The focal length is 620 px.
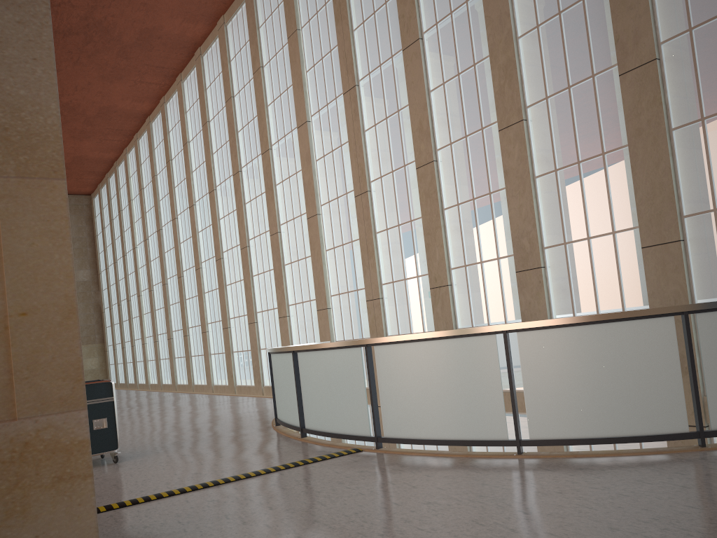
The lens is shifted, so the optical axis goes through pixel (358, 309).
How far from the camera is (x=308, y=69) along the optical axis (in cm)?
2294

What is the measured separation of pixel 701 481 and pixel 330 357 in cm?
598

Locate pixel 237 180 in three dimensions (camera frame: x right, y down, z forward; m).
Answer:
(-5.60, -5.99, 28.71)

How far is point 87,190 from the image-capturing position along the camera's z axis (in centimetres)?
5537

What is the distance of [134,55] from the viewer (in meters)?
31.8

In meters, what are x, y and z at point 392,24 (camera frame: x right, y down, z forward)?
(1.02, -8.56, 18.63)

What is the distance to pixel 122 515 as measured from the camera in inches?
293

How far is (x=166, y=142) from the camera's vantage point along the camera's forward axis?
37.2 metres

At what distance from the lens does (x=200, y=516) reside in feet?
23.0

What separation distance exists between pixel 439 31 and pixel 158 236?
27.6 metres

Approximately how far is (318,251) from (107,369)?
4015 centimetres

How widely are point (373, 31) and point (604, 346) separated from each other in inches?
592

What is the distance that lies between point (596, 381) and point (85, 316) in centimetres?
5527

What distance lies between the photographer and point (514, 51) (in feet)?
48.0

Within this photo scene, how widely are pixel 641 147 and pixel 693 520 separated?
29.6ft

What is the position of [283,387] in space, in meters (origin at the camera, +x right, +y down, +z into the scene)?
(-1.53, 1.60, 12.71)

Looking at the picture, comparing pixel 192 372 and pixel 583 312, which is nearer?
pixel 583 312

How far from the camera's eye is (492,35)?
49.8 feet

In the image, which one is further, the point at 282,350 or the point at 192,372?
the point at 192,372

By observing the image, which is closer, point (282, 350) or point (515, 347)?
point (282, 350)

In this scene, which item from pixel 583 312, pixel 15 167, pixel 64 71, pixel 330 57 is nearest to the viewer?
pixel 15 167

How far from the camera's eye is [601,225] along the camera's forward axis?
43.3ft

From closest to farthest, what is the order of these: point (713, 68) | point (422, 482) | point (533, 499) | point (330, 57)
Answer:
point (533, 499) → point (422, 482) → point (713, 68) → point (330, 57)
